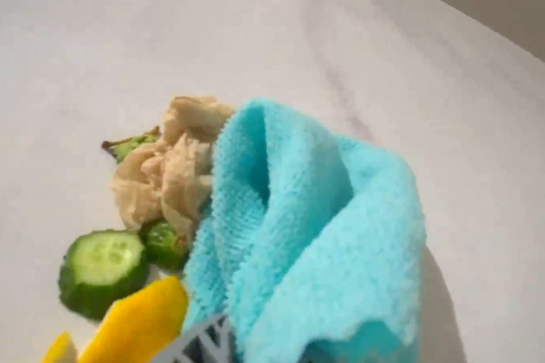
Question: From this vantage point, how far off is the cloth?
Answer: 4.1 inches

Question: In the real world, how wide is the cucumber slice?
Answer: 1.2 inches

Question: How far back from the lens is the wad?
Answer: 5.1 inches

